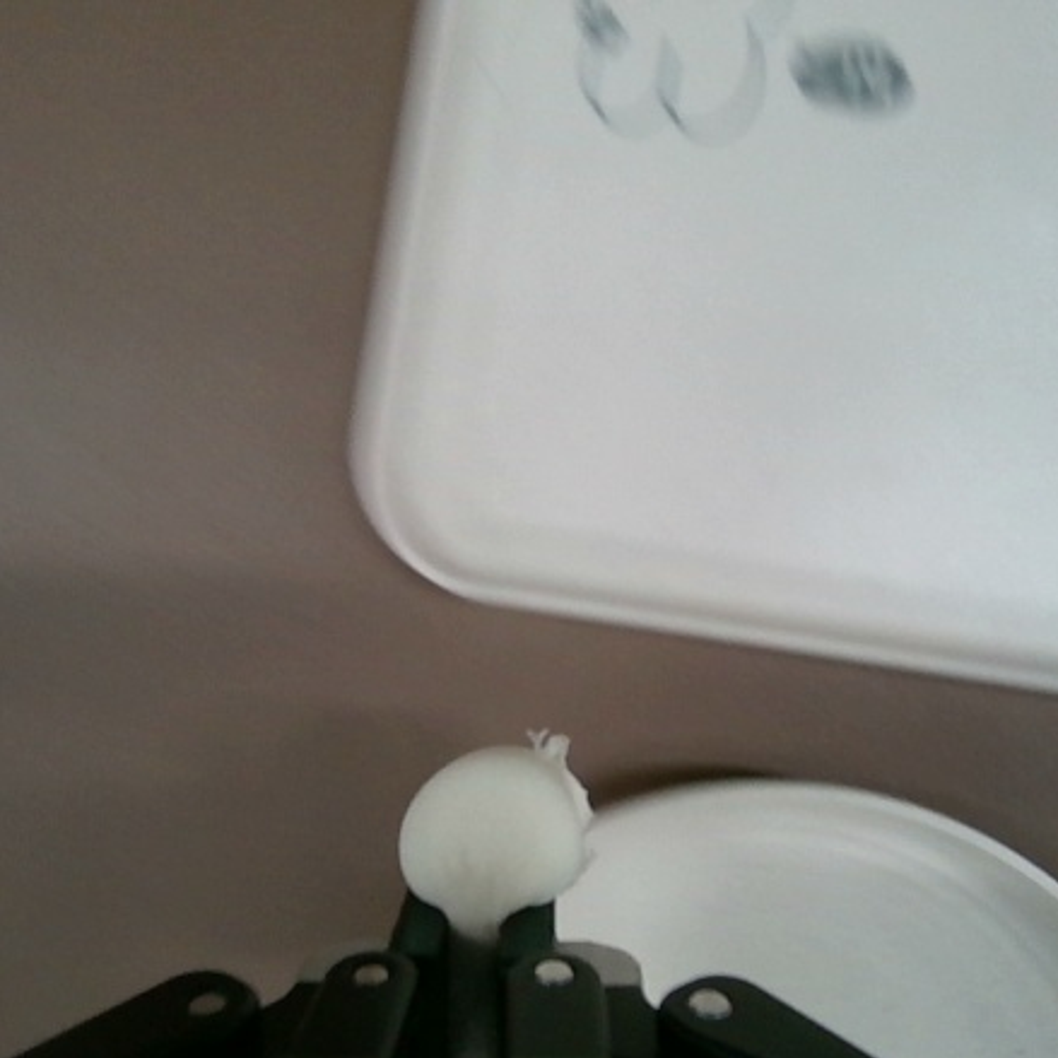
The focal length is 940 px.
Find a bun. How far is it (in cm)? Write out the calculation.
Location: (495, 832)
Edge pixels: (412, 891), (577, 781)
Size in the image = √((577 − 412)² + (891 − 781)²) = 198 px
True size ≈ 2.9 cm
Depth = focal length × true size / size in the image = 940 × 2.9 / 198 = 13.8 cm
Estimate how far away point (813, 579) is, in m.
0.23
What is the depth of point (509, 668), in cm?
23.3
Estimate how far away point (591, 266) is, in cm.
22.6
